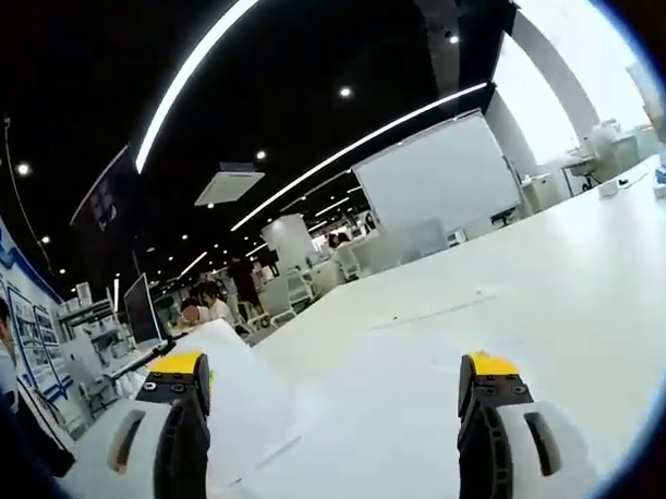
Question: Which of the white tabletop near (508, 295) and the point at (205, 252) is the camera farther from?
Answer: point at (205, 252)

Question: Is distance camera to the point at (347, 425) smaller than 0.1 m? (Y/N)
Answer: N

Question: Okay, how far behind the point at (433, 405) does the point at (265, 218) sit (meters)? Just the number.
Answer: 5.21

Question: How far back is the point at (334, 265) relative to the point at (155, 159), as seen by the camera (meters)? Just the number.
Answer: 1.59

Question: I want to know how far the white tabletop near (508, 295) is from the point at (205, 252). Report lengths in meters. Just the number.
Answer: 6.04

